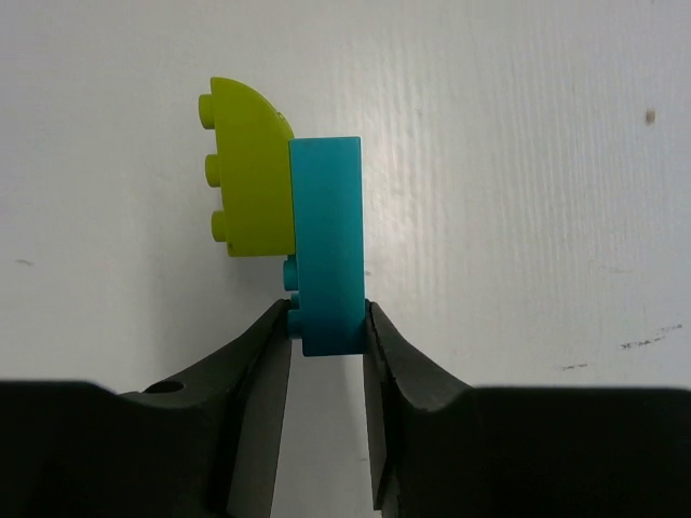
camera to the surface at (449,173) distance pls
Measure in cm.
20.4 cm
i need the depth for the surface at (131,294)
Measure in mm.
199 mm
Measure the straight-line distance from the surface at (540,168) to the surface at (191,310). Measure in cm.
18.3 cm
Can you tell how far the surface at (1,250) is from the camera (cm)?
19.3 cm
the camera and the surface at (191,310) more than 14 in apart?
no
